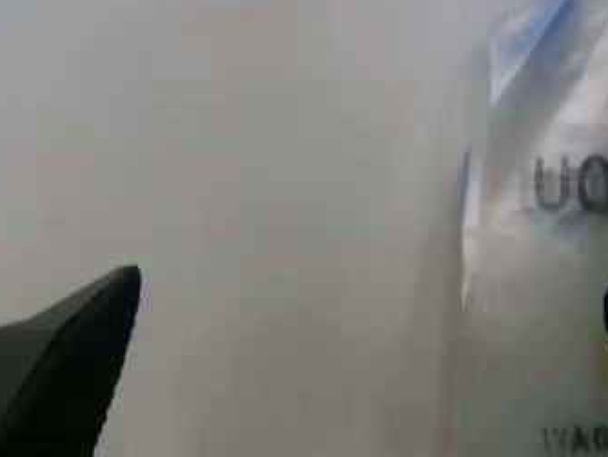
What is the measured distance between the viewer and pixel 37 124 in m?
0.41

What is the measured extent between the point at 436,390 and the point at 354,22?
223 mm

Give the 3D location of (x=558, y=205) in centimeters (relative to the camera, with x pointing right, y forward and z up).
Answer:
(17.7, 40.8, 1.1)

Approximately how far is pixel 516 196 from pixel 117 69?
0.28 meters

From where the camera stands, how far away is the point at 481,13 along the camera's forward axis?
1.401 feet

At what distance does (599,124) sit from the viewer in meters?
0.41

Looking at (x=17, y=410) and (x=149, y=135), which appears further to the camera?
(x=149, y=135)

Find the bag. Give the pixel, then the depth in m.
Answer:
(545, 321), 0.413 m

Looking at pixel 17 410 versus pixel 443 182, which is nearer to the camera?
pixel 17 410

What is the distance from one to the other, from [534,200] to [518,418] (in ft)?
0.39

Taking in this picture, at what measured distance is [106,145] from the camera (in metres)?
0.42

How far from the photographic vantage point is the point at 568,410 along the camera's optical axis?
41.9 centimetres

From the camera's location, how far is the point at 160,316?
1.452 feet

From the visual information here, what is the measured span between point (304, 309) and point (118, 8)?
0.669ft

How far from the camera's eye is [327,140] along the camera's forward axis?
432mm

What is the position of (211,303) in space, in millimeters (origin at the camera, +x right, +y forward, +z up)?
(-69, 445, -43)

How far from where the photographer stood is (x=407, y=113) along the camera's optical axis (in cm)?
43.4
